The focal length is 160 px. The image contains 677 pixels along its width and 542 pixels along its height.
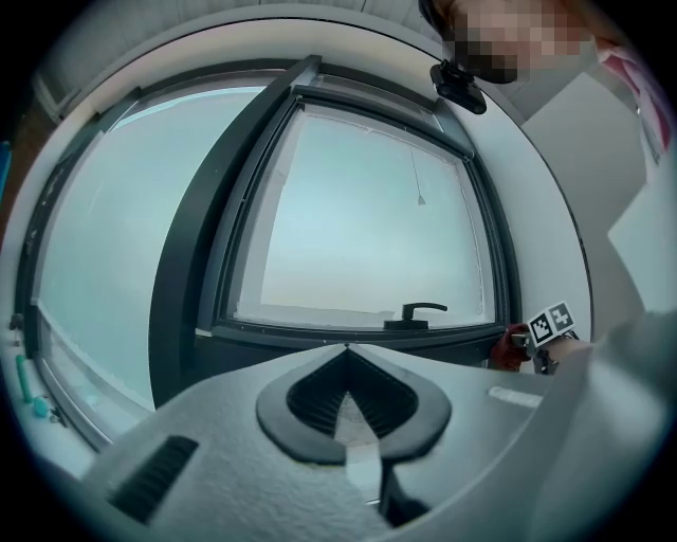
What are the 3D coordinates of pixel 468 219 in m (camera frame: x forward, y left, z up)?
(0.544, -0.523, 0.205)

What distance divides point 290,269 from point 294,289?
0.152ft

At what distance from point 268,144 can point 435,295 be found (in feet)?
1.996

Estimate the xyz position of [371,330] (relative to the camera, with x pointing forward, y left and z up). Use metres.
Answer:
(0.318, -0.063, -0.129)

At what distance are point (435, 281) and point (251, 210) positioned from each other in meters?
0.515

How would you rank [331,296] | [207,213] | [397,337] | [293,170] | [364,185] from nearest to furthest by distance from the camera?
[207,213] → [397,337] → [331,296] → [293,170] → [364,185]

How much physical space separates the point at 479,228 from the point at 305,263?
0.668 m

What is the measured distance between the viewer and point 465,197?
0.571 m

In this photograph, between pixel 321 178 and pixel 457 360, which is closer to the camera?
pixel 457 360

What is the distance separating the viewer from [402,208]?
0.462m

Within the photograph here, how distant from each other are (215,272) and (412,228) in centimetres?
50.0

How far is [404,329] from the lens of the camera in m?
0.332

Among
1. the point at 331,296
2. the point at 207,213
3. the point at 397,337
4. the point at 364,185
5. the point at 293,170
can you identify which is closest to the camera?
the point at 207,213

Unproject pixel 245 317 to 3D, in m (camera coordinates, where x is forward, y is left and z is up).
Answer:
(0.300, 0.201, -0.101)

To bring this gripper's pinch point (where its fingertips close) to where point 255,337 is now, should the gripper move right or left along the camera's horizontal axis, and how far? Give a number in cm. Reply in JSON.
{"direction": "left", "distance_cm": 15.2}

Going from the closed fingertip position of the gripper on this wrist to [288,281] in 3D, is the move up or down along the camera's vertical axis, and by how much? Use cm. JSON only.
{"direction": "up", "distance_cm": 2.7}

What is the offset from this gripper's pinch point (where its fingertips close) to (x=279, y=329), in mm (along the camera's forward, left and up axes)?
(152, 117, -54)

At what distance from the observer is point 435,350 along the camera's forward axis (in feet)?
1.022

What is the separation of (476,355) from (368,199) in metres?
0.547

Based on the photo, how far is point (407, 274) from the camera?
413mm

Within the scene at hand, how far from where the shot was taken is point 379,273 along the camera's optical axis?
0.395m

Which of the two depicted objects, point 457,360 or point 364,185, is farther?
point 364,185

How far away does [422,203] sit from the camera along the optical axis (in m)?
0.487

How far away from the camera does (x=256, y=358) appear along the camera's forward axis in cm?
23.2

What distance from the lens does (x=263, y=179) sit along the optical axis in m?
0.339

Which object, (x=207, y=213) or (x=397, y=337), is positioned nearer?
(x=207, y=213)

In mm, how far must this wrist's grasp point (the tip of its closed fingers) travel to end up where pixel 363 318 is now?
260
